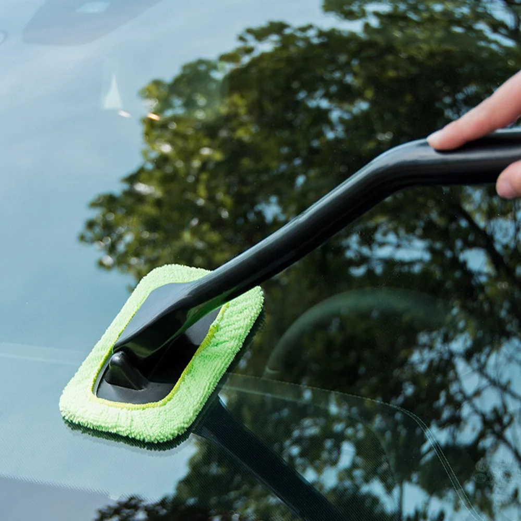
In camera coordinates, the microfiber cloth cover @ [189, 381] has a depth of 66.8cm.
